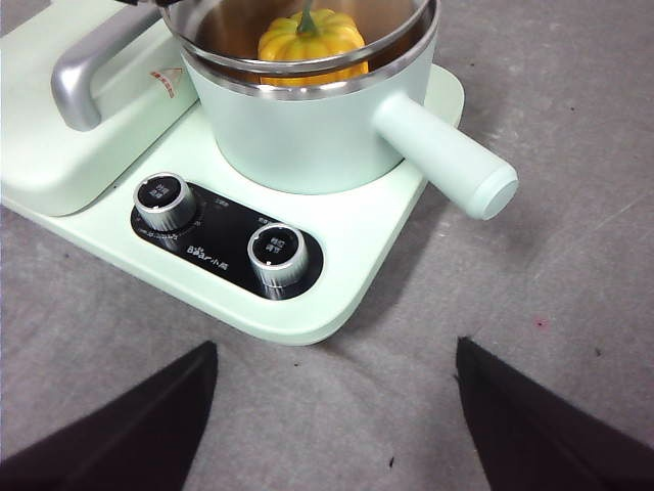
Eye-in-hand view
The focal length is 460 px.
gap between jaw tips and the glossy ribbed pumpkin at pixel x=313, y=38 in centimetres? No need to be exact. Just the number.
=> 25
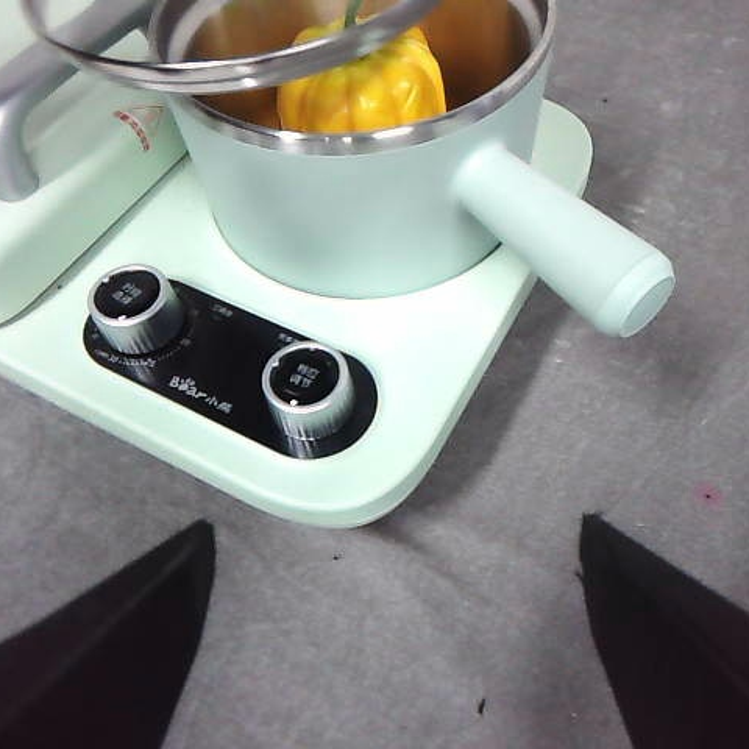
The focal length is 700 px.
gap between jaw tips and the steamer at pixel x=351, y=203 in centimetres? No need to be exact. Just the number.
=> 16
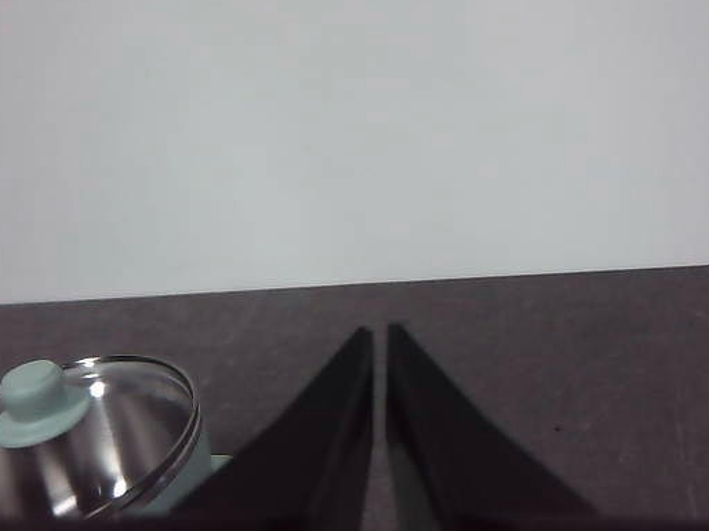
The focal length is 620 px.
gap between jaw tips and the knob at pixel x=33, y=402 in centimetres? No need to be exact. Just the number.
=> 27
